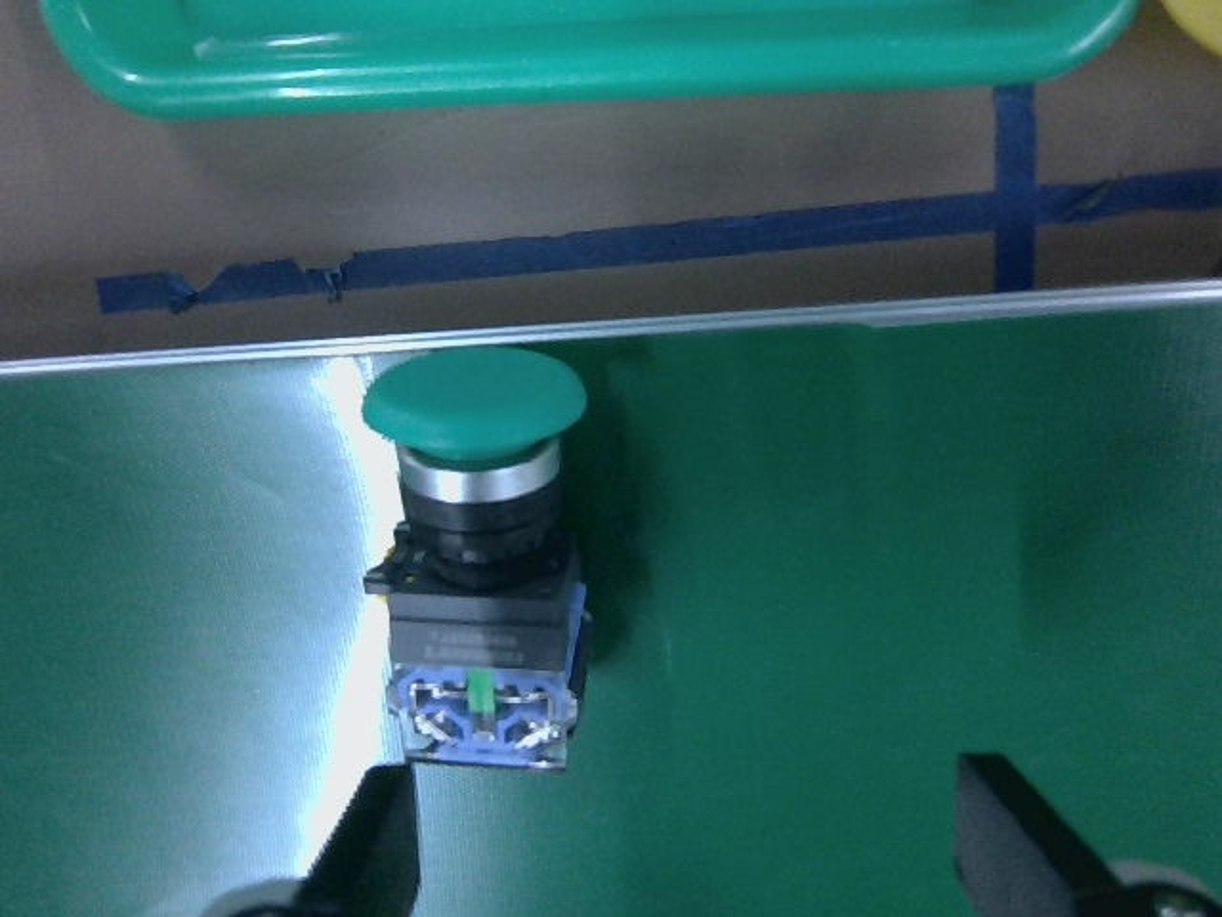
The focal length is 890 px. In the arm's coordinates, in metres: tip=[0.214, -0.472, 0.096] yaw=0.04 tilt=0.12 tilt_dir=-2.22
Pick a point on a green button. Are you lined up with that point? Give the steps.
Green button: at (472, 402)
Going straight down, the gripper lands at: (681, 691)
Gap right in the picture ≈ -0.035 m
Gap up in the picture ≈ 0.067 m
Picture right, in the arm's axes = (cos(yaw), sin(yaw)) = (cos(0.04), sin(0.04)) = (0.999, 0.040)
Picture up, in the arm's axes = (-sin(yaw), cos(yaw)) = (-0.040, 0.999)
Move = gap right · picture right + gap up · picture up = -0.035 · (0.999, 0.040) + 0.067 · (-0.040, 0.999) = (-0.038, 0.066) m
Target = tip + move = (0.214, -0.472) + (-0.038, 0.066) = (0.176, -0.406) m
Distance to move = √((-0.038)² + 0.066²) = 0.076 m
Lined up (within 0.02 m)? 0.076 ≥ 0.02, so no
